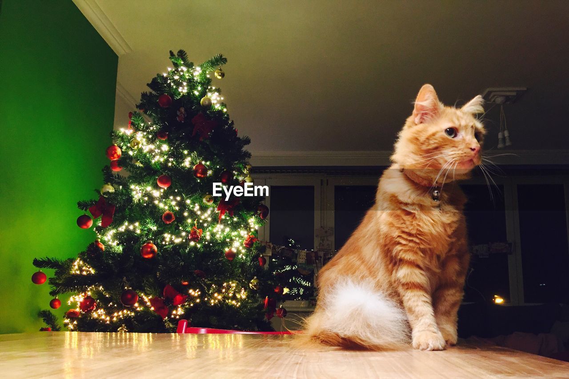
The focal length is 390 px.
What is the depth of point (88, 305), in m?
1.468
